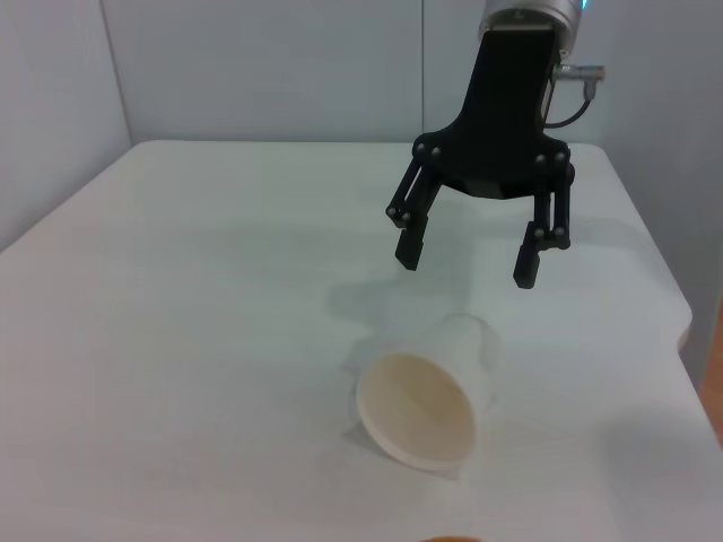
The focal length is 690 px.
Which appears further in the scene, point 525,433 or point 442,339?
point 442,339

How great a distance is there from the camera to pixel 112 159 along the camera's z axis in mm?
872

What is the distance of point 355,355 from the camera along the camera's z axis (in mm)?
486

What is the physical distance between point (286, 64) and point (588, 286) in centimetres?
47.4

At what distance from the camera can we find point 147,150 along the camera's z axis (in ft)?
2.91

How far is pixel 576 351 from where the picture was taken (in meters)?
0.48

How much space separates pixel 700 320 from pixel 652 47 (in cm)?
36.8

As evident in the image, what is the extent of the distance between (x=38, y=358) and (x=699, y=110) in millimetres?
737

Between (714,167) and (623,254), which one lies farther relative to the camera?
(714,167)

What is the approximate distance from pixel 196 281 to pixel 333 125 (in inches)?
14.75

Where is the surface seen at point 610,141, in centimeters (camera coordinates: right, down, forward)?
(31.3, -16.2, 84.6)

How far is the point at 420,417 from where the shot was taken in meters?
0.42

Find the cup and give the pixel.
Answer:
[424,395]

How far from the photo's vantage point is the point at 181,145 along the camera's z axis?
90.3cm

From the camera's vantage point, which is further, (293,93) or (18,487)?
(293,93)

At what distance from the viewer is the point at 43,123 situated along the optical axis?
0.73 m

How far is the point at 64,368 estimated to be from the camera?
0.48 meters

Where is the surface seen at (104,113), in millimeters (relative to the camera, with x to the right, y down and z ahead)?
(-306, -197, 852)
